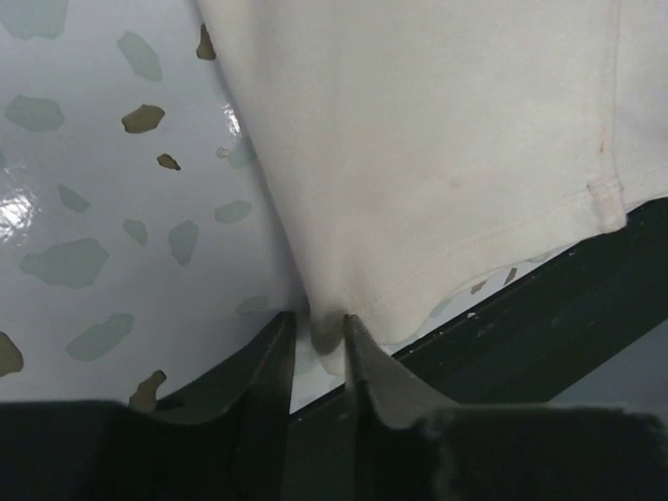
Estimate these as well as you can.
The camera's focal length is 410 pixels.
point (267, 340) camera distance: 111 mm.
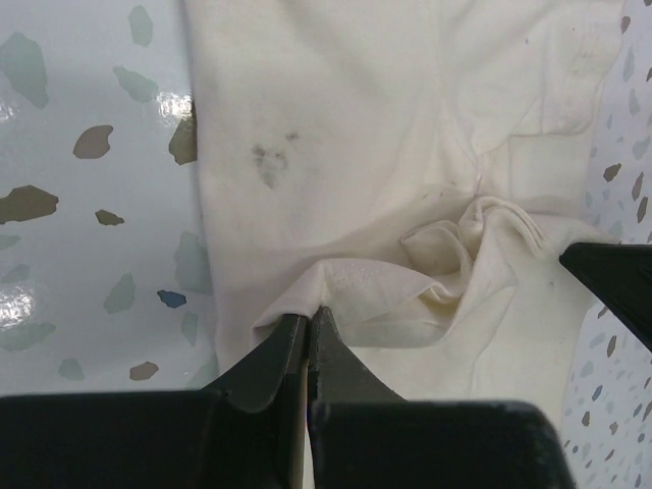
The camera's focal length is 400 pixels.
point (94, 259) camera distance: 138 mm.
